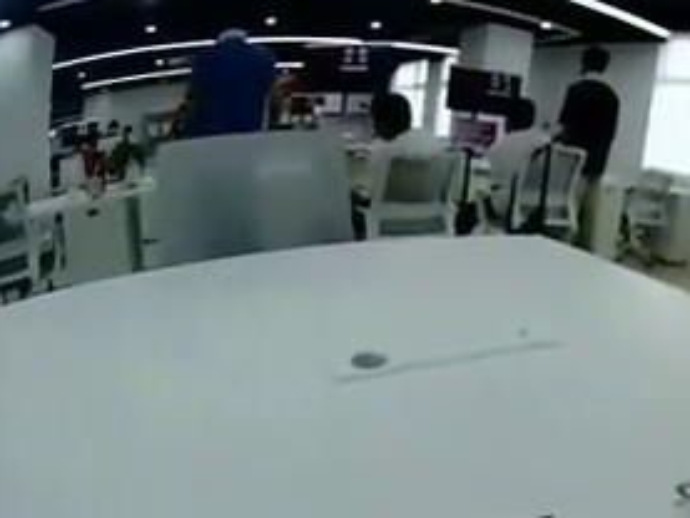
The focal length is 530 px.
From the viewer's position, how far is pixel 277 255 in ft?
3.528

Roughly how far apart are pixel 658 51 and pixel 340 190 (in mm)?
5018

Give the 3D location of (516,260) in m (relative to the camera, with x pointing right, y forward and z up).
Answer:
(0.349, 1.043, 0.003)

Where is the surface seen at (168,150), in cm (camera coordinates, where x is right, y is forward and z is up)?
(-40.9, 114.5, 26.0)

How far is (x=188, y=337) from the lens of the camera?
0.674m

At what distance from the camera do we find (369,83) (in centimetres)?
328.0

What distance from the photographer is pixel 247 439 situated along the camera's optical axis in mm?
433

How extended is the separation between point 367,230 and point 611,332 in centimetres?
199.1

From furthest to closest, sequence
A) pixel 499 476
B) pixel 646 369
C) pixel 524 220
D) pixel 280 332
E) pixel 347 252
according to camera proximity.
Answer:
pixel 524 220 > pixel 347 252 > pixel 280 332 > pixel 646 369 > pixel 499 476

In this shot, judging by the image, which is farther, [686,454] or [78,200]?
[78,200]

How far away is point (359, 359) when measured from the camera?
0.582m

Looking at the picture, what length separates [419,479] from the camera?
0.370 metres

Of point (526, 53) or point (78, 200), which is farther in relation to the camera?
point (526, 53)

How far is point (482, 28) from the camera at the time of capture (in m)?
5.741

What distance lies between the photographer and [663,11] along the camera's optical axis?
167.04 inches

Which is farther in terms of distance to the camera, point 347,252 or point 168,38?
point 168,38

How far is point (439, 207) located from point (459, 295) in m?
1.892

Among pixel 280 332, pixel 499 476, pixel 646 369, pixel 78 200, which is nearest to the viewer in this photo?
pixel 499 476

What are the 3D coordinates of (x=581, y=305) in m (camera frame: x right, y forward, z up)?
(0.369, 0.768, -0.065)

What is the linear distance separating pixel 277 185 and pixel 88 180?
9.616 feet

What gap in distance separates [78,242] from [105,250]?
0.546 feet

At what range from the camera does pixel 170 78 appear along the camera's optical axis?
631.0 centimetres

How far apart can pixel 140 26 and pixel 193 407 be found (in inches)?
249.39
